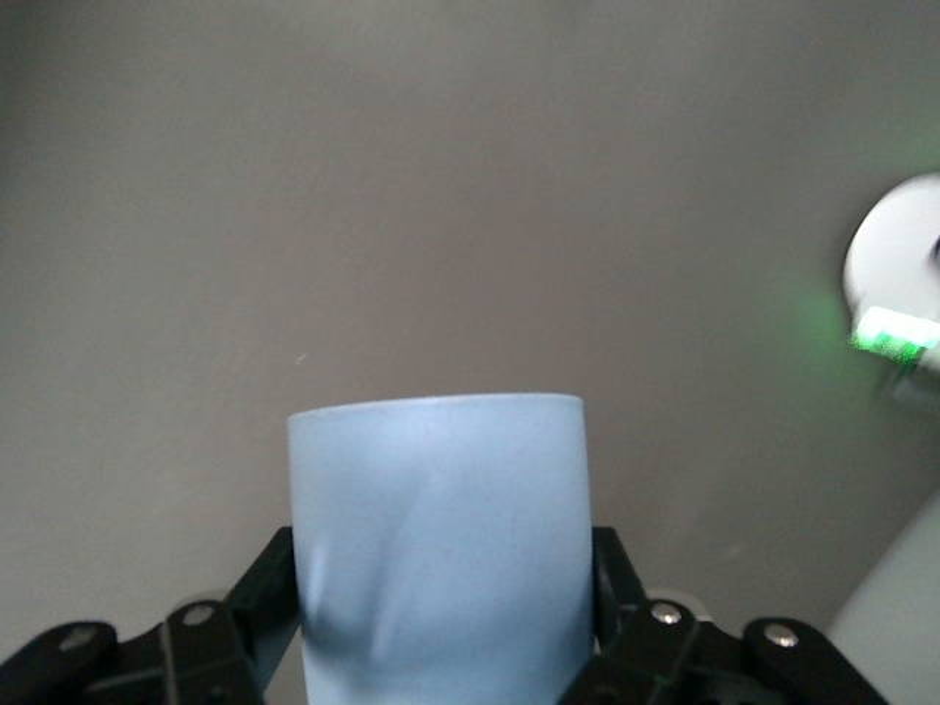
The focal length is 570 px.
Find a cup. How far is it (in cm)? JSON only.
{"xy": [442, 507], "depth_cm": 11.2}
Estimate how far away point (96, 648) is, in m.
0.100
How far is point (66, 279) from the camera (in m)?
0.523
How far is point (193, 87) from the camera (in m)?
0.486
